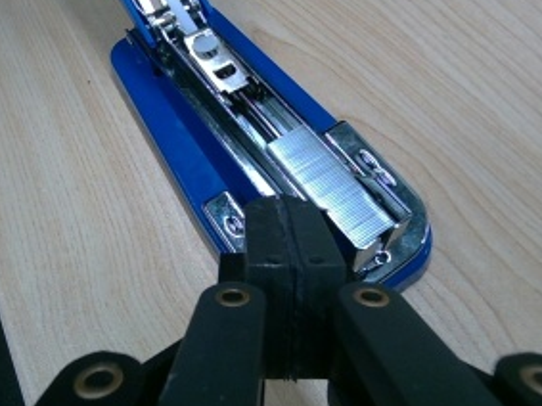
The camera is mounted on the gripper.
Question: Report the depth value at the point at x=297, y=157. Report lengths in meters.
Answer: 0.106 meters

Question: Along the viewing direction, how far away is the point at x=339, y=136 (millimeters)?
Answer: 128 millimeters

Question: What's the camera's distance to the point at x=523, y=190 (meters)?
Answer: 0.139 meters

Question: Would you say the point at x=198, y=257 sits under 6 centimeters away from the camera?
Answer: no

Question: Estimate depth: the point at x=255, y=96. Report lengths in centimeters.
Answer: 12.2 centimeters

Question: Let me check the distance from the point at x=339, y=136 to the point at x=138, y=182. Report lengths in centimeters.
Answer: 7.0 centimeters

